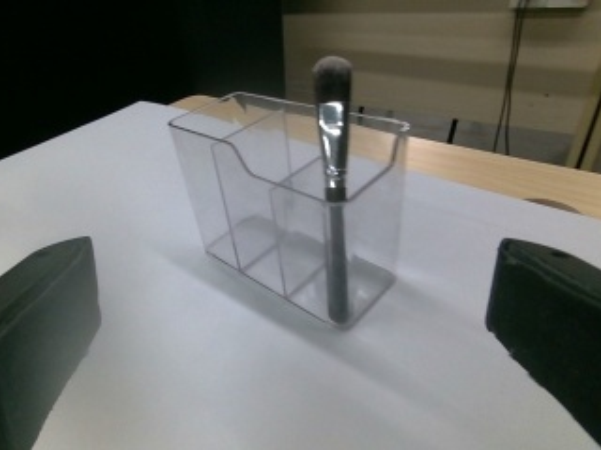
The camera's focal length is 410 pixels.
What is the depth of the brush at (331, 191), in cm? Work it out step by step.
Real size ≈ 14.0 cm
Edges: (331, 57), (331, 319)
Apparent size = 319 − 57 = 262 px
Distance from the camera = focal length × real size / apparent size = 410 × 14.0 / 262 = 21.9 cm
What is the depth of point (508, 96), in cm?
122.5
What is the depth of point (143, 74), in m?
0.98
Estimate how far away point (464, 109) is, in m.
1.33
